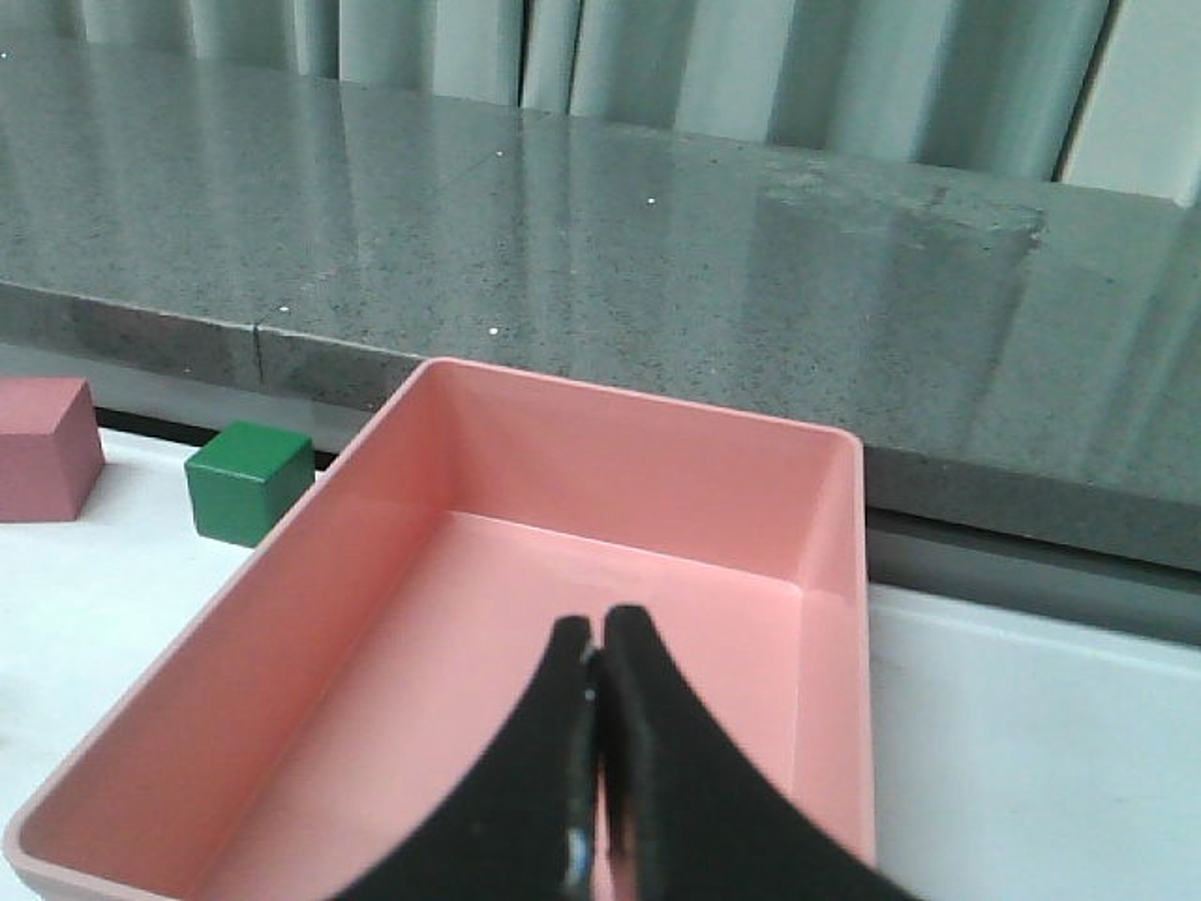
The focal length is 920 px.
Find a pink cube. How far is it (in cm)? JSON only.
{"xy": [51, 458], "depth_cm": 50.2}
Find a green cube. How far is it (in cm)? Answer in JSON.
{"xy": [248, 477], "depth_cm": 49.4}
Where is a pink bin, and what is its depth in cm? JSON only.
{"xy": [501, 502], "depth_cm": 54.5}
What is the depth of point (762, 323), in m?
0.618
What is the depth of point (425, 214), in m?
0.737
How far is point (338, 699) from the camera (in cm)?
42.5
